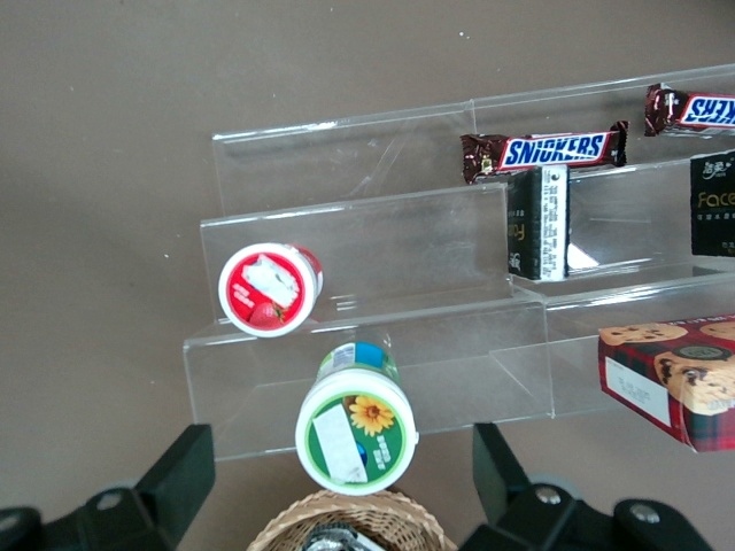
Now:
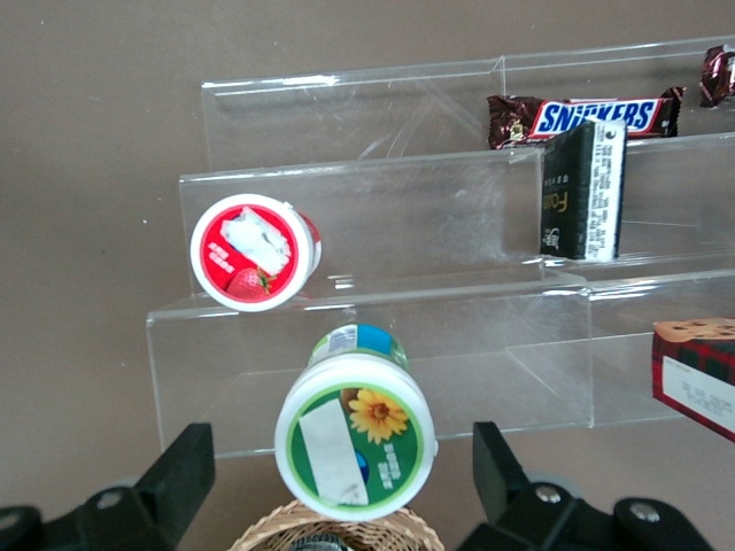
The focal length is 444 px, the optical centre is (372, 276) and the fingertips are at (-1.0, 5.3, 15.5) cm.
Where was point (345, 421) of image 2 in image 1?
[347, 420]
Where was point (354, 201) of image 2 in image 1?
[348, 235]
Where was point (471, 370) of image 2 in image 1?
[450, 375]
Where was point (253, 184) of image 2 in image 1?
[261, 224]
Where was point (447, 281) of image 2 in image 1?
[429, 300]
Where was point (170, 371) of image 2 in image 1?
[203, 387]
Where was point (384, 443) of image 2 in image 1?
[377, 435]
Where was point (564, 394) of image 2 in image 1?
[528, 391]
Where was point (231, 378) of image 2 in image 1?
[254, 389]
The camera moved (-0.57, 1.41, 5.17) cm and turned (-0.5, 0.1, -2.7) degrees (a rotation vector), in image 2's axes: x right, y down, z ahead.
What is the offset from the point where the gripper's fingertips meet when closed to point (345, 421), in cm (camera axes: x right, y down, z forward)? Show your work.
In image 1: (347, 420)
Lens distortion: small
With the camera's turn undone = (347, 420) rotated by (0.5, -0.1, 2.7) degrees = (340, 414)
Parallax in y = 414 - 421 = -7 px, too small to triangulate
Estimated depth ≈ 14.5 cm
Right of the camera = (x - centre x) · depth / focal length = (345 - 372) · 14.5 / 444 = -0.9 cm
Down from the camera = (y - centre y) · depth / focal length = (421 - 276) · 14.5 / 444 = 4.7 cm
Offset = (right, down, depth) - fingertips = (-0.9, 4.7, 14.5) - (-1.0, 5.3, 15.5) = (0.1, -0.6, -1.0) cm
Between the fingers? yes
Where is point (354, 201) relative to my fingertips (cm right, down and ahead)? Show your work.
In image 1: (348, 235)
Lens distortion: small
With the camera's turn undone = (348, 235) rotated by (0.5, -0.1, 2.7) degrees = (349, 230)
Parallax in y = 230 - 201 = 29 px
Pixels from centre = 230 - 276 = -46 px
Depth = (focal length · move down - pixels from centre · move ahead) / parallax = (444 · 1.41 - (-46) · 5.17) / 29 = (626.04 - (-237.82)) / 29 = 863.86 / 29 = 29.8 cm
Right of the camera = (x - centre x) · depth / focal length = (354 - 372) · 29.8 / 444 = -1.2 cm
Down from the camera = (y - centre y) · depth / focal length = (201 - 276) · 29.8 / 444 = -5.0 cm
Offset = (right, down, depth) - fingertips = (-1.2, -5.0, 29.8) - (-1.0, 5.3, 15.5) = (-0.2, -10.3, 14.3) cm
Between the fingers? no
